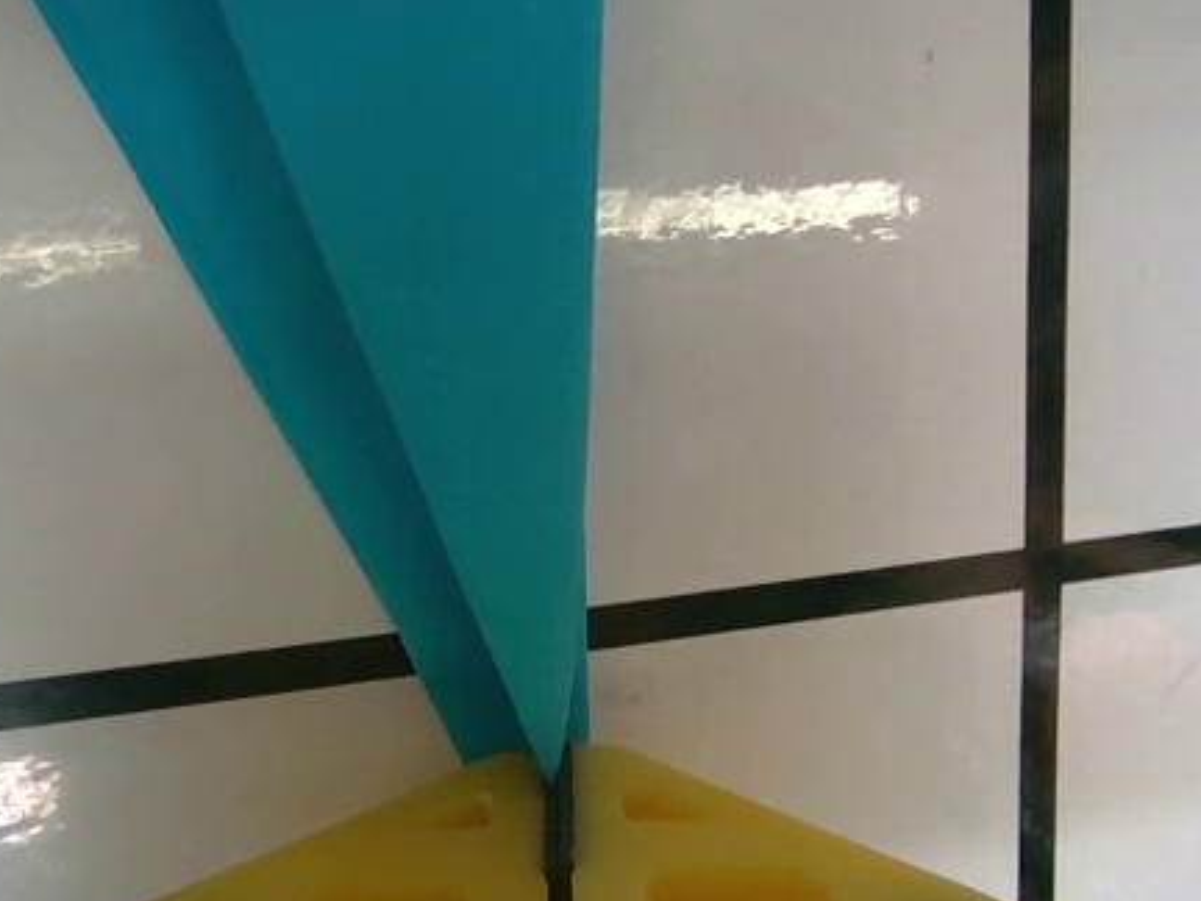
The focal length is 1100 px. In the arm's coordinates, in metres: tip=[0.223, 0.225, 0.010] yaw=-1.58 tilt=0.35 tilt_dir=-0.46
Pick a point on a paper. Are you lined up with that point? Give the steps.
Paper: at (398, 62)
Spot straight below the gripper: (553, 792)
Offset right in the image ≈ -0.011 m
Offset up in the image ≈ 0.060 m
Image right, in the arm's axes = (cos(yaw), sin(yaw)) = (cos(-1.58), sin(-1.58)) = (-0.009, -1.000)
Image up, in the arm's axes = (-sin(yaw), cos(yaw)) = (1.000, -0.009)
Move = offset right × image right + offset up × image up = -0.011 × (-0.009, -1.000) + 0.060 × (1.000, -0.009) = (0.060, 0.010) m
Goal = tip + move = (0.223, 0.225) + (0.060, 0.010) = (0.283, 0.235) m
Length of the move = √(0.060² + 0.010²) = 0.061 m
Lined up (within 0.02 m)? 0.061 ≥ 0.02, so no
